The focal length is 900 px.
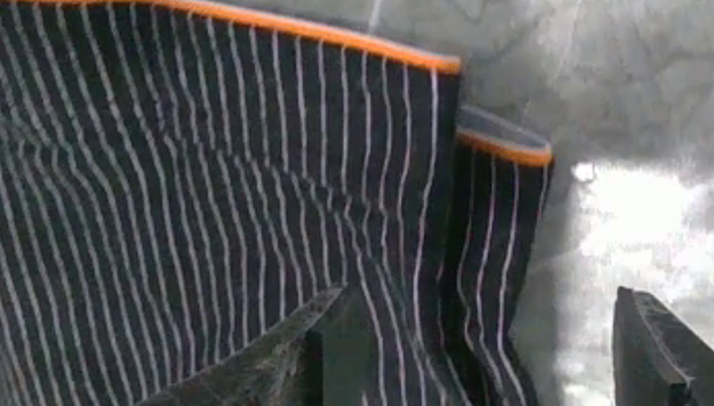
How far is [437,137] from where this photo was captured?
0.528 feet

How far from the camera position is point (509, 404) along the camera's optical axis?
0.620 feet

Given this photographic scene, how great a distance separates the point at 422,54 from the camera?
155mm

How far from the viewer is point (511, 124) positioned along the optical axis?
0.17m

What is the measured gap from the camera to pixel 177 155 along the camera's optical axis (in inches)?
7.90

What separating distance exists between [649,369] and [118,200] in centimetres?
14.5

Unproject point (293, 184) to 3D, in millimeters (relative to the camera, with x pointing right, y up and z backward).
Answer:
(-12, 4, -189)

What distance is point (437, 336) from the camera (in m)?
0.18

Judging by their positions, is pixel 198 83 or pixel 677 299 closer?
pixel 677 299

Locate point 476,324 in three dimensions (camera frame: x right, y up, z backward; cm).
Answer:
(2.4, -2.4, -17.9)

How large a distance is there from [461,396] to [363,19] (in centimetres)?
8.1

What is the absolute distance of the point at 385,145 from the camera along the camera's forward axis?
6.63 inches

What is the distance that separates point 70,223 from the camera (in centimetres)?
22.6

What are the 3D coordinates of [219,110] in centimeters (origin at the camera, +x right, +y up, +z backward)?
(-2.7, 1.9, -18.9)

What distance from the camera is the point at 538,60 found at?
16.0 cm

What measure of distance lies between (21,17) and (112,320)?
8.0cm

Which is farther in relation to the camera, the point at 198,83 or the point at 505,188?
the point at 198,83

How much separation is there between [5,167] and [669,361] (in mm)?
172

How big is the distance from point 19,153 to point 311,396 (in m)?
0.12

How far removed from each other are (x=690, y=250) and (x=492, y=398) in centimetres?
5.5
